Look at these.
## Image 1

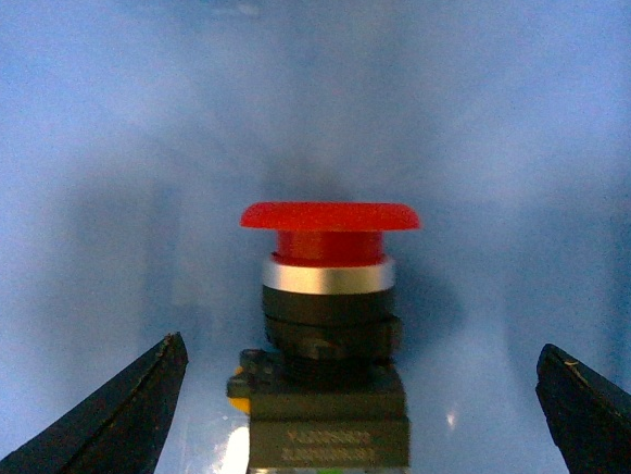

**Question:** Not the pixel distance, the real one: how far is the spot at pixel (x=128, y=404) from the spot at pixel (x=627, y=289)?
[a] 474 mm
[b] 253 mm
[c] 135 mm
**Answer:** [c] 135 mm

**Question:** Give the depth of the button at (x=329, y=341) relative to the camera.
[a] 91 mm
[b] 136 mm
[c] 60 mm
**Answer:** [a] 91 mm

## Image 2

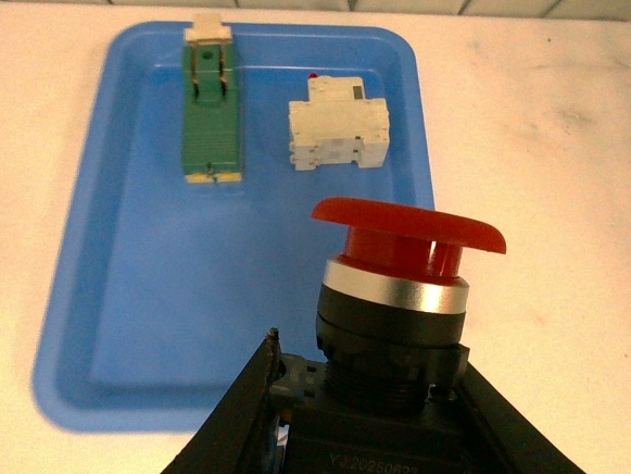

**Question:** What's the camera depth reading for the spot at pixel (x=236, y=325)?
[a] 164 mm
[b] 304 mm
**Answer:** [b] 304 mm

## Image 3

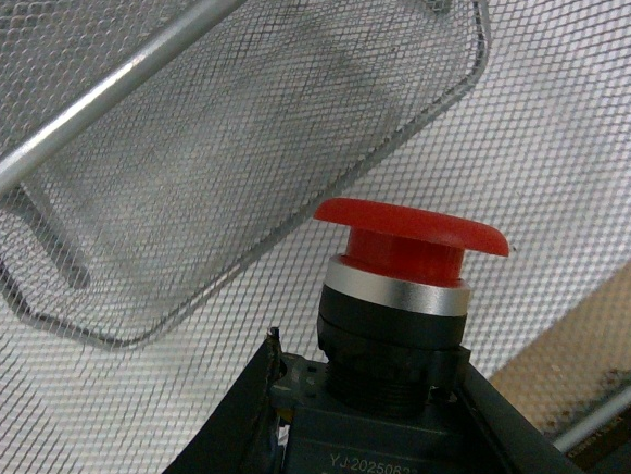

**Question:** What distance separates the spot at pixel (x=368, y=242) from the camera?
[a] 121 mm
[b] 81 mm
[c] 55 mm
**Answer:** [b] 81 mm

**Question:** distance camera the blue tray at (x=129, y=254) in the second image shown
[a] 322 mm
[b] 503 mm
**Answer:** [a] 322 mm

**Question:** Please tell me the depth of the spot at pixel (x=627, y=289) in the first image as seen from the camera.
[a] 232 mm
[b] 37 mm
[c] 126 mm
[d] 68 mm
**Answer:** [c] 126 mm

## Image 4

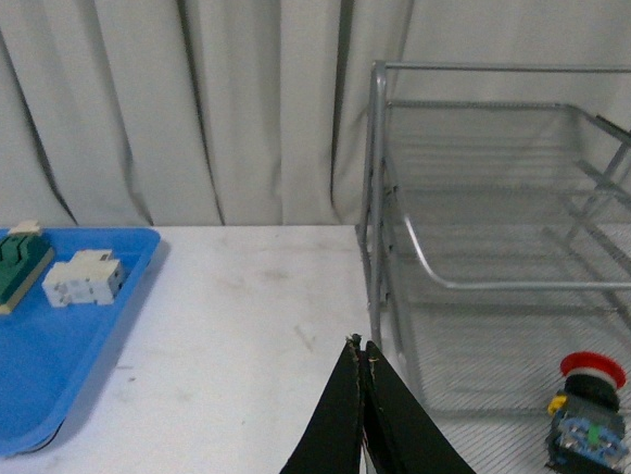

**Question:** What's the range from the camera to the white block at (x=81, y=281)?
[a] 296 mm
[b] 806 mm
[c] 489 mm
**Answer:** [c] 489 mm

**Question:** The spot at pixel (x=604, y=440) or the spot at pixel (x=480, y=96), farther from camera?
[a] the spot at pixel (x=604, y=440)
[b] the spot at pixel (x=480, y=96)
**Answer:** [b] the spot at pixel (x=480, y=96)

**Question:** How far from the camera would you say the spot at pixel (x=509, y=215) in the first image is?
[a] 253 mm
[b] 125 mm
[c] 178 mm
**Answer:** [b] 125 mm

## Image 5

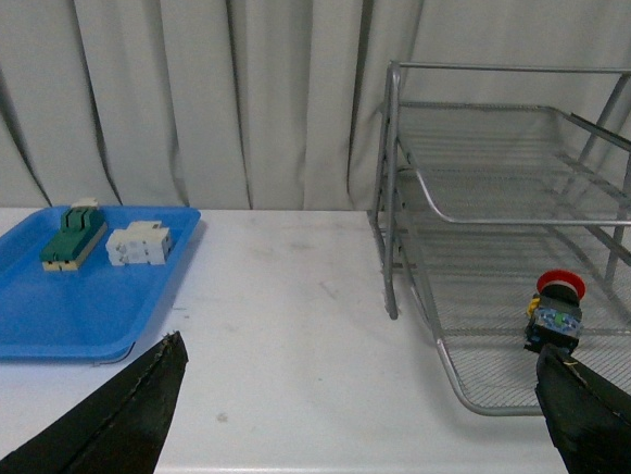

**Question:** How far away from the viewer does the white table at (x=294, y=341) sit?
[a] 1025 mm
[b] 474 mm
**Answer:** [b] 474 mm

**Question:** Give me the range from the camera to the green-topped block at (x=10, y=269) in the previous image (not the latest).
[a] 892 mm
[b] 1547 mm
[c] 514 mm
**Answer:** [c] 514 mm

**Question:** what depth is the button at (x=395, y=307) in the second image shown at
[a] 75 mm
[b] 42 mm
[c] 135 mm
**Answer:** [a] 75 mm

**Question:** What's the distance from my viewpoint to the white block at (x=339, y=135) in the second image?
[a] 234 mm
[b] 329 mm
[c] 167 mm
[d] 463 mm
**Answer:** [b] 329 mm

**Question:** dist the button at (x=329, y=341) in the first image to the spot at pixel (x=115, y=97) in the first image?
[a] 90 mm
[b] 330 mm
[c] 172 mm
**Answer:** [a] 90 mm

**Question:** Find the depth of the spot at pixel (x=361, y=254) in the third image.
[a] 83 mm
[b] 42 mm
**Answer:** [a] 83 mm

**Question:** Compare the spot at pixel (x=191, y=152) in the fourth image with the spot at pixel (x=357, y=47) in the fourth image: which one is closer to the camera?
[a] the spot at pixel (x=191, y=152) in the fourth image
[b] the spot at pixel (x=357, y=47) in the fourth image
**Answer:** [b] the spot at pixel (x=357, y=47) in the fourth image

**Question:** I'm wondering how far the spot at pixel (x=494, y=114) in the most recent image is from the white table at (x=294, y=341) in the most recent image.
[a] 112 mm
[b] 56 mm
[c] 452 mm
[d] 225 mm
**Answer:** [c] 452 mm

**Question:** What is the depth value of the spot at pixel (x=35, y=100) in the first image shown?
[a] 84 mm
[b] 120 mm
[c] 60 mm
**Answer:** [b] 120 mm

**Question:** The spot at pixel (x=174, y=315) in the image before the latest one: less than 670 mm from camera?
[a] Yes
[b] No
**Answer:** [a] Yes

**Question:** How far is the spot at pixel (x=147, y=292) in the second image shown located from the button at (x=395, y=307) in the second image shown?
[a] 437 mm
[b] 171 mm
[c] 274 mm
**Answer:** [c] 274 mm

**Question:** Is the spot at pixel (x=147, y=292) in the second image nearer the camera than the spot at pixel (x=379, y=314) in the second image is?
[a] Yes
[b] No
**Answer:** [b] No

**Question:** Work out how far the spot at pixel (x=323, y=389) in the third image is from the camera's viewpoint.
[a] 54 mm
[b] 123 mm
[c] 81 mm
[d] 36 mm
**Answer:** [c] 81 mm

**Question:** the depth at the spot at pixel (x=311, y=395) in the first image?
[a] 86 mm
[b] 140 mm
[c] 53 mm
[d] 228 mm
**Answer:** [a] 86 mm

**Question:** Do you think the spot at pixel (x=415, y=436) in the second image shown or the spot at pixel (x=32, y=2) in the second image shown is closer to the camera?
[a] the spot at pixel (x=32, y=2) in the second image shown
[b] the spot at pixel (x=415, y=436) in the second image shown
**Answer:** [b] the spot at pixel (x=415, y=436) in the second image shown

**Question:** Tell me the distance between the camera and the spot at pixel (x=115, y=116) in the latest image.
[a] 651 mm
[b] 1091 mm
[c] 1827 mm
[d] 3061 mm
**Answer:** [a] 651 mm

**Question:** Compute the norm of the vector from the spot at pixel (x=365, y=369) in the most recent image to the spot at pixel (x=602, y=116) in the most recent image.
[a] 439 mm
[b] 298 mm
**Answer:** [a] 439 mm

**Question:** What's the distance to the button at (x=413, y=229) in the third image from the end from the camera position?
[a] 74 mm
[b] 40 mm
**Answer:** [a] 74 mm

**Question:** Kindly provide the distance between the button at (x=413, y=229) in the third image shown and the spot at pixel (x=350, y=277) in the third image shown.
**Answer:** 15 mm

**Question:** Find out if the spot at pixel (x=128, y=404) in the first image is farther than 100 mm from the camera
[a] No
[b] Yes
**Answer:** [a] No

